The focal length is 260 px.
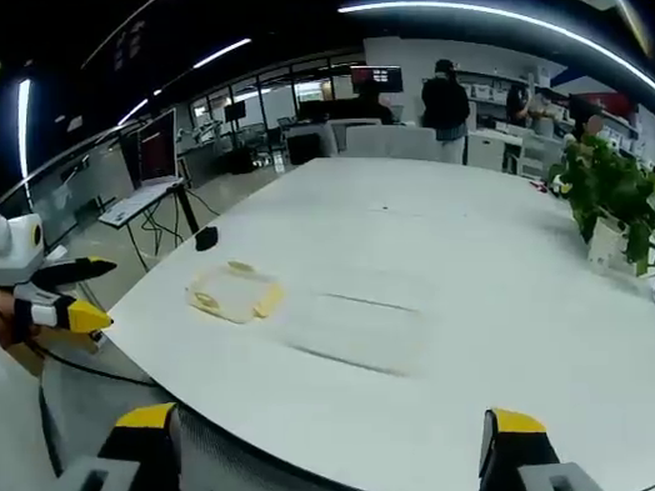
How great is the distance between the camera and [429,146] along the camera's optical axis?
1.09m

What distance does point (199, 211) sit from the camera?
121.78 inches

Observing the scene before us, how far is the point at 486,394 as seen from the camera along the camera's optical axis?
0.22m

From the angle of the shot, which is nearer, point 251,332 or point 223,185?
point 251,332

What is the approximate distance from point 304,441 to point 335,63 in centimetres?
528.3

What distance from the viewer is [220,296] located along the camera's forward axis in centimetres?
44.0

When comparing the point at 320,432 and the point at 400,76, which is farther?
the point at 400,76

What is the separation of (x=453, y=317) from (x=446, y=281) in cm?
8.3

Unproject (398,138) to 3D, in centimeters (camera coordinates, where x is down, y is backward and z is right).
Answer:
(-51.8, -114.9, 32.8)

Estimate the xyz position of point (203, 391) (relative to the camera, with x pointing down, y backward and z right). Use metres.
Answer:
(0.183, -0.275, -0.163)

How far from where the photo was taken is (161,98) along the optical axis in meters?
4.68

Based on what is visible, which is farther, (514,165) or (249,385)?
(514,165)

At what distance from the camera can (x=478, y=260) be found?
1.439 ft

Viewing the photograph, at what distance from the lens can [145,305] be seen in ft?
1.47

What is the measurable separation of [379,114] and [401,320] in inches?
79.36

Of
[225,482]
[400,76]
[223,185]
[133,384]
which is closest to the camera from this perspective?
[225,482]

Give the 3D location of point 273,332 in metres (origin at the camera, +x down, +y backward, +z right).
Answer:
(0.123, -0.355, -0.078)

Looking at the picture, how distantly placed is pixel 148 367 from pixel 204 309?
0.481 ft

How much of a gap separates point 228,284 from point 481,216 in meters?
0.61

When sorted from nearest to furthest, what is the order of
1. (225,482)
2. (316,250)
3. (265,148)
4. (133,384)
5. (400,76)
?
(225,482), (133,384), (316,250), (400,76), (265,148)

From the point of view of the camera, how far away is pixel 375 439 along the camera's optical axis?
0.683 feet

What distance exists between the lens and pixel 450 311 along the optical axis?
1.131ft

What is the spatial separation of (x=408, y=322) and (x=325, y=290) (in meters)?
0.14
